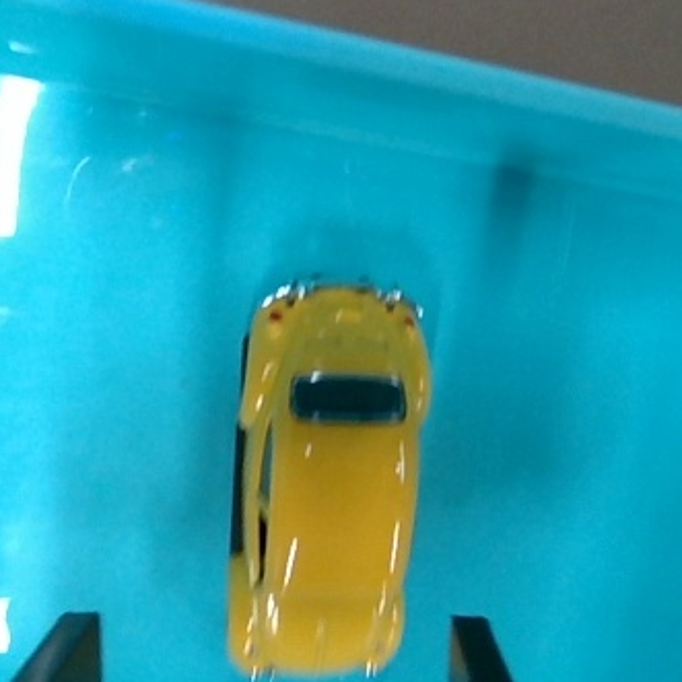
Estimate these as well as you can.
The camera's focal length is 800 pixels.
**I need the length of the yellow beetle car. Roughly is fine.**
9 centimetres

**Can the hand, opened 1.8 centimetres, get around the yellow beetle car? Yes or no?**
No

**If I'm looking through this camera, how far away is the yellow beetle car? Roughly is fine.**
17 centimetres

